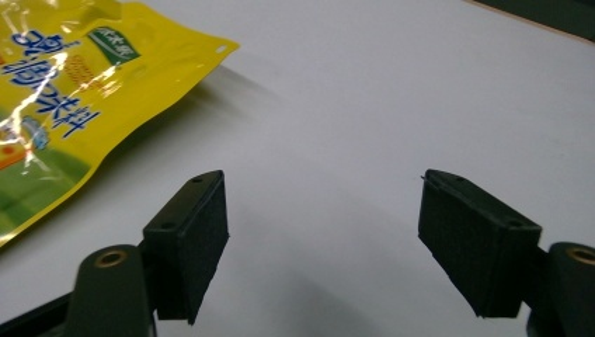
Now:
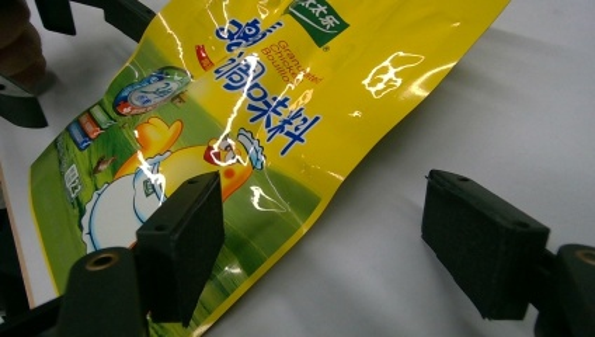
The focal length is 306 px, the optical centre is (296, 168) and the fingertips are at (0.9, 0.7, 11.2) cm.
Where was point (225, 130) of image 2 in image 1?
[9, 117]
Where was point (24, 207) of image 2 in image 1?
out of view
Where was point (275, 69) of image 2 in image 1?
[68, 76]
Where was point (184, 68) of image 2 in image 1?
out of view
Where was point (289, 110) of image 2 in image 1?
[77, 107]
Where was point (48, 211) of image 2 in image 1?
out of view
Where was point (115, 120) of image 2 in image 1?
out of view
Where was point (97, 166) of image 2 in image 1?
out of view
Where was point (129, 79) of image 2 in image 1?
out of view
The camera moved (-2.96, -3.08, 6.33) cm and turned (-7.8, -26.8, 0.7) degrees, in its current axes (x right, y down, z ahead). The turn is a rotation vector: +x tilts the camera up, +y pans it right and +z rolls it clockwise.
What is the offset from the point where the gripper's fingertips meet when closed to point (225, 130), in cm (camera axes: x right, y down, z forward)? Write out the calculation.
Same point in image 1: (9, 117)
Lens distortion: small
With the camera's turn undone = (9, 117) rotated by (7.8, 26.8, -0.7) degrees = (202, 92)
Parallax in y = 92 - 130 = -38 px
Pixels from centre = 92 - 168 = -76 px
Depth = (focal length · move down - pixels from centre · move ahead) / parallax = (306 · (-3.08) - (-76) · 6.33) / (-38) = (-942.48 - (-481.08)) / (-38) = -461.4 / (-38) = 12.1 cm
Right of the camera = (x - centre x) · depth / focal length = (225 - 296) · 12.1 / 306 = -2.8 cm
Down from the camera = (y - centre y) · depth / focal length = (130 - 168) · 12.1 / 306 = -1.5 cm
From the fingertips = (right, down, depth) - fingertips = (-2.8, -1.5, 12.1) - (0.9, 0.7, 11.2) = (-3.7, -2.2, 0.9) cm
Would the fingertips close on that exact spot? maybe
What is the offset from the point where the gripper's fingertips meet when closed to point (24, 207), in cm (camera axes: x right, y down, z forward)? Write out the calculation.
Same point in image 1: out of view, so can't triangulate
Estimated depth ≈ 17.0 cm
Right of the camera ≈ -15.3 cm
Down from the camera ≈ 2.2 cm
From the fingertips = (right, down, depth) - fingertips = (-15.3, 2.2, 17.0) - (0.9, 0.7, 11.2) = (-16.2, 1.5, 5.8) cm
Would the fingertips close on that exact spot? no
